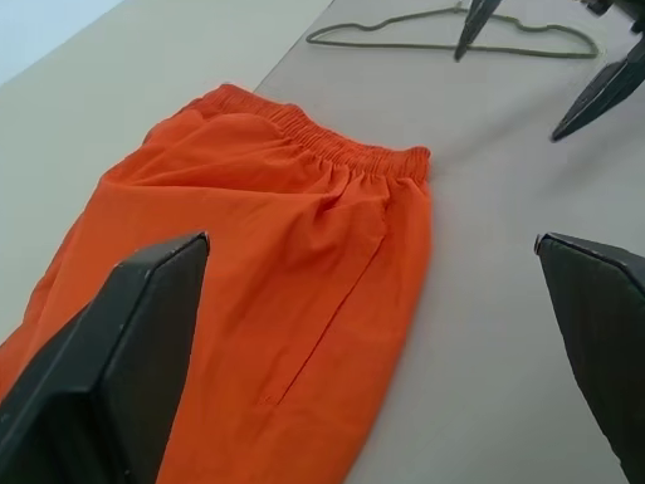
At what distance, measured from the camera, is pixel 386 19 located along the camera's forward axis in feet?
1.855

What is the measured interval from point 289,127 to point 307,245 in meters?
0.139

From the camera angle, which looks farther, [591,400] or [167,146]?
[167,146]

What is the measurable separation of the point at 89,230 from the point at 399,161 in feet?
0.739

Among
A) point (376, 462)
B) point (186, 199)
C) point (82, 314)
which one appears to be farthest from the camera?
point (186, 199)

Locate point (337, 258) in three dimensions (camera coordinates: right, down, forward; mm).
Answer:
(9, 10, 311)

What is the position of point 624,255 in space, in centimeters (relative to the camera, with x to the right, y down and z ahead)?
(5.0, 0.2, 8.1)

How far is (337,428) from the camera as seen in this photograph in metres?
0.248

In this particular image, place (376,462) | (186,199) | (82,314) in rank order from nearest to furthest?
(82,314) < (376,462) < (186,199)

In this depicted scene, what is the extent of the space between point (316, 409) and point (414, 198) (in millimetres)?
152

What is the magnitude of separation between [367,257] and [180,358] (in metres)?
0.229

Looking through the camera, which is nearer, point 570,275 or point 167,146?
point 570,275

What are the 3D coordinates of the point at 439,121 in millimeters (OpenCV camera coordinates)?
(99, -103, 417)

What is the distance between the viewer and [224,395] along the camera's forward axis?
0.268m

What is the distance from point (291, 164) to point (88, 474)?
320mm

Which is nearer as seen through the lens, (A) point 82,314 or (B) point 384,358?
(A) point 82,314

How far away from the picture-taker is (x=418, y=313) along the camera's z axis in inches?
11.56

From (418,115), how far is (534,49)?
0.133 m

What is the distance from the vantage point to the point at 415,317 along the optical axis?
0.292 m

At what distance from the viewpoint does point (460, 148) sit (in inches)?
15.25

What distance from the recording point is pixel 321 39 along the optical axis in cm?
57.0

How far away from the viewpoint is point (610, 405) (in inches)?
3.13

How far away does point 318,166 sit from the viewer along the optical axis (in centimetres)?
37.4
